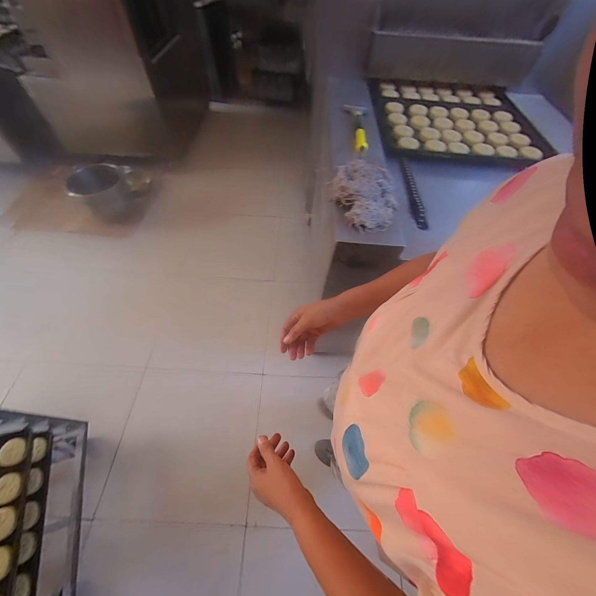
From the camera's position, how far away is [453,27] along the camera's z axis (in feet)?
3.467

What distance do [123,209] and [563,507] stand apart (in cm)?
224.6

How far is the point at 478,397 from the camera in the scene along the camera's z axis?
7.05 inches

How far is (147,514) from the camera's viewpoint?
1041 mm

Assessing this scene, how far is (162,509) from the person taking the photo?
105.7 cm

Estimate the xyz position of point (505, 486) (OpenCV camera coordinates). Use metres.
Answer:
(0.112, 0.102, 0.139)

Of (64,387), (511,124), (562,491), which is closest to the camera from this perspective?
(562,491)

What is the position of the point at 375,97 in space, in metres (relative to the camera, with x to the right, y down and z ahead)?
(0.373, -0.960, 1.235)

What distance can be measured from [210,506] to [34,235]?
1.978m

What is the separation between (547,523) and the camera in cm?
12.0

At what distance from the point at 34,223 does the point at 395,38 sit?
2312mm

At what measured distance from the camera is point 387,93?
45.88 inches

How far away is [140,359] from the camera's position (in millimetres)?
1392

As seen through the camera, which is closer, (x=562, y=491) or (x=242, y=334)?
(x=562, y=491)

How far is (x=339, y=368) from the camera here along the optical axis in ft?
4.342

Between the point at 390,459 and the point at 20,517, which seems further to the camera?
the point at 20,517

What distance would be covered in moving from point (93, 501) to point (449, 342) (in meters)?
1.586

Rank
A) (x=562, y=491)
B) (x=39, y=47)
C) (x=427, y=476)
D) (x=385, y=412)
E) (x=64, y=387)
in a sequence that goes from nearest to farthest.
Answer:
(x=562, y=491)
(x=427, y=476)
(x=385, y=412)
(x=64, y=387)
(x=39, y=47)

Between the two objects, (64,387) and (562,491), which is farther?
(64,387)

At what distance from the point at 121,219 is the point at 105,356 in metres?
0.994

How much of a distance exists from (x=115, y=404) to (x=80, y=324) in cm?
51.7

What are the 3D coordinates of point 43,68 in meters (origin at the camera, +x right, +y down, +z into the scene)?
(-1.573, -1.417, 1.590)

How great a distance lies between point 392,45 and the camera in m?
1.073
